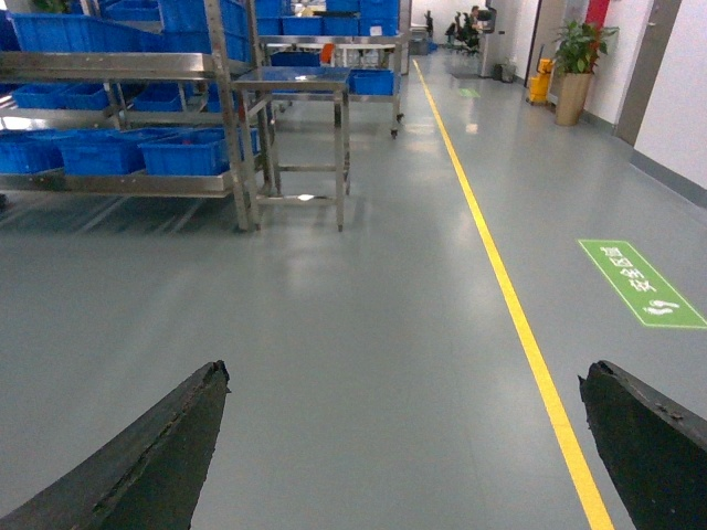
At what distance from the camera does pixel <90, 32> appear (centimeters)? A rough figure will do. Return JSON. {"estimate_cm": 192}
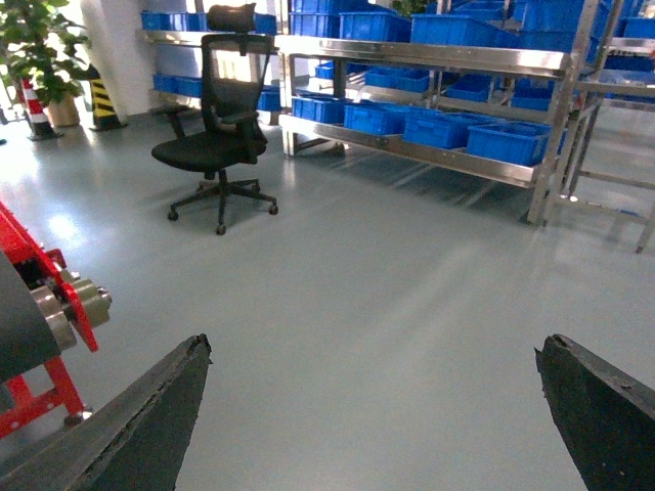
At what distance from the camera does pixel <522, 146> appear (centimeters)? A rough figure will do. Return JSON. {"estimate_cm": 213}
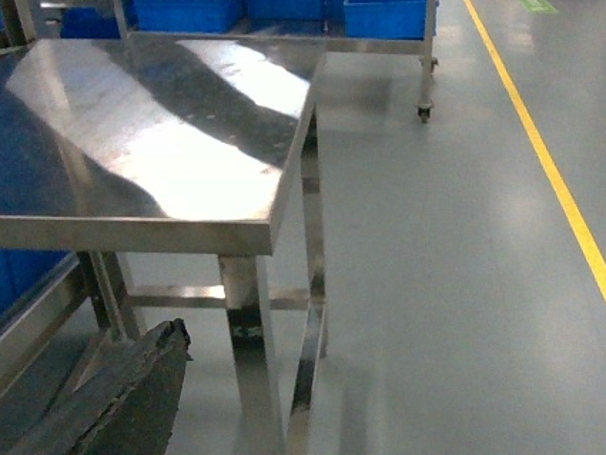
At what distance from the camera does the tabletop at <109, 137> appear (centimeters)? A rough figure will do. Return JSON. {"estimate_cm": 72}
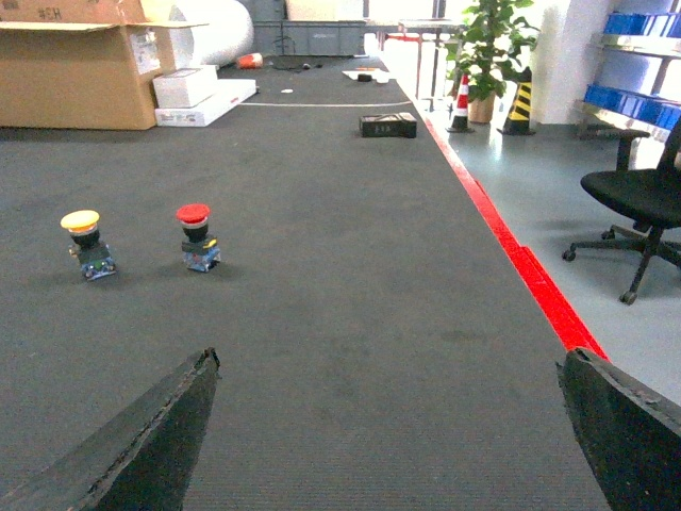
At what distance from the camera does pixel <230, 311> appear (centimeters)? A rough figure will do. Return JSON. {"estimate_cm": 47}
